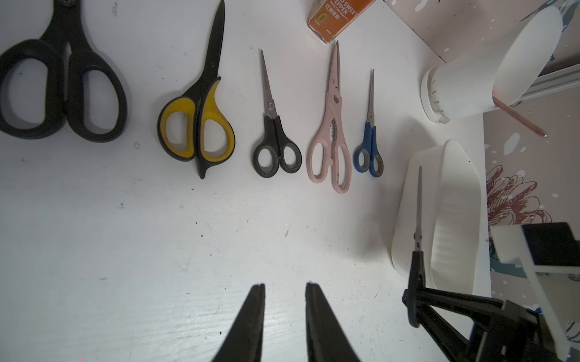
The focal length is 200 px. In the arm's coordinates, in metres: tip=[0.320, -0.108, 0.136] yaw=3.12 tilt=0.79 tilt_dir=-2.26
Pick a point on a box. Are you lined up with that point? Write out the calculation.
Box: at (333, 14)
Going straight down, the gripper lands at: (219, 246)
Error right in the image ≈ 0.120 m
Error up in the image ≈ 0.260 m
Image right, in the arm's axes = (cos(yaw), sin(yaw)) = (cos(3.12), sin(3.12)) = (-1.000, 0.022)
Image up, in the arm's axes = (-sin(yaw), cos(yaw)) = (-0.022, -1.000)
Move = error right · image right + error up · image up = 0.120 · (-1.000, 0.022) + 0.260 · (-0.022, -1.000) = (-0.126, -0.257) m
Target = tip + move = (0.320, -0.108) + (-0.126, -0.257) = (0.194, -0.365) m
Length of the move = √((-0.126)² + (-0.257)²) = 0.286 m
Lined up (within 0.02 m)? 0.286 ≥ 0.02, so no
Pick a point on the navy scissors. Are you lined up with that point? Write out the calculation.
Navy scissors: at (367, 148)
Going straight down, the gripper lands at: (219, 246)
Error right in the image ≈ 0.219 m
Error up in the image ≈ 0.118 m
Image right, in the arm's axes = (cos(yaw), sin(yaw)) = (cos(3.12), sin(3.12)) = (-1.000, 0.022)
Image up, in the arm's axes = (-sin(yaw), cos(yaw)) = (-0.022, -1.000)
Move = error right · image right + error up · image up = 0.219 · (-1.000, 0.022) + 0.118 · (-0.022, -1.000) = (-0.222, -0.113) m
Target = tip + move = (0.320, -0.108) + (-0.222, -0.113) = (0.098, -0.221) m
Length of the move = √((-0.222)² + (-0.113)²) = 0.249 m
Lined up (within 0.02 m)? 0.249 ≥ 0.02, so no
